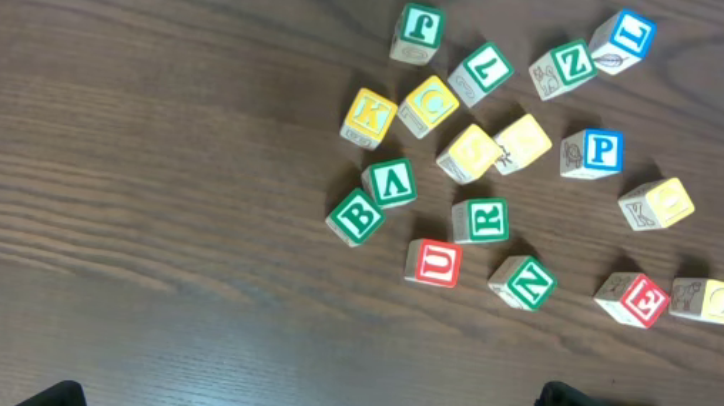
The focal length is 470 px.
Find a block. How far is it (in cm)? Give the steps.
Position in the image: (707, 299)
Endpoints: (704, 320), (710, 279)
Span in the image = √((710 − 704)² + (320 − 279)²) = 41 px
Real span ≈ 3.1 cm
Depth = focal length × real span ÷ span in the image = 470 × 3.1 ÷ 41 = 35.5 cm
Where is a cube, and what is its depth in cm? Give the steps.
Position in the image: (624, 36)
Endpoints: (608, 22), (637, 60)
Span in the image = √((637 − 608)² + (60 − 22)²) = 48 px
Real span ≈ 3.7 cm
Depth = focal length × real span ÷ span in the image = 470 × 3.7 ÷ 48 = 36.2 cm
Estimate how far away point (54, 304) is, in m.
0.340
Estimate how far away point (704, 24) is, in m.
0.385
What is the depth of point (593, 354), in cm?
36.4
